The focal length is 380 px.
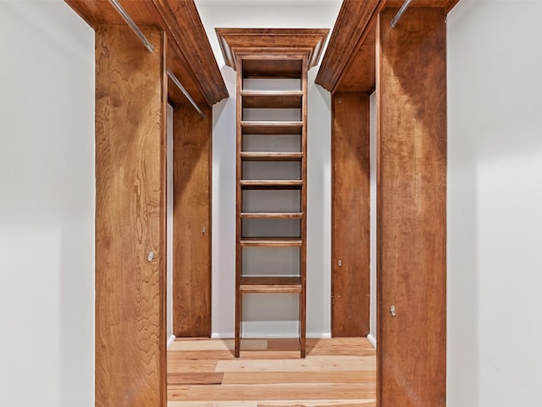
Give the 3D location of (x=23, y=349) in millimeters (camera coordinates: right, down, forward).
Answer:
(-760, 447, 1157)

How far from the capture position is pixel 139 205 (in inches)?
63.5

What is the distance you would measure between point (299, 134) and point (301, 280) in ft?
4.05

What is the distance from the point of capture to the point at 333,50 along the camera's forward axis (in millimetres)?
2378

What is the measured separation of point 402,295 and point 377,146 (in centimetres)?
63

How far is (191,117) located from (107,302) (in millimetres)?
1957

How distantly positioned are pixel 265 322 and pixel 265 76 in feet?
6.89

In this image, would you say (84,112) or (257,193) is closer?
(84,112)

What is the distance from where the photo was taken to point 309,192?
128 inches

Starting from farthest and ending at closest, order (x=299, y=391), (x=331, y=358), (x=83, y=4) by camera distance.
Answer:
(x=331, y=358) → (x=299, y=391) → (x=83, y=4)

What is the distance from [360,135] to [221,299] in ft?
6.03

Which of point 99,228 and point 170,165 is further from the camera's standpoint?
point 170,165

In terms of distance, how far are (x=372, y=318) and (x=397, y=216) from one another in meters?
1.80

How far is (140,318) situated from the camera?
63.5 inches

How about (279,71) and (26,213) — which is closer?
(26,213)

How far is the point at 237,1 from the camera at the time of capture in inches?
117

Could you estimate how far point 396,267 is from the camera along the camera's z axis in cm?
159

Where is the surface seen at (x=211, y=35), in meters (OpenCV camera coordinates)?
(-0.49, -1.38, 3.12)

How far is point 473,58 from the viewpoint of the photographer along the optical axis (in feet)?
4.57

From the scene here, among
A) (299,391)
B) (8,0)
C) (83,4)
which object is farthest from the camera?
(299,391)

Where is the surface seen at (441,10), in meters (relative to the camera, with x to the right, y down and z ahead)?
(0.70, -0.80, 1.57)

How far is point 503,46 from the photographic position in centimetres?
122

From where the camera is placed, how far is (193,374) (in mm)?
2563
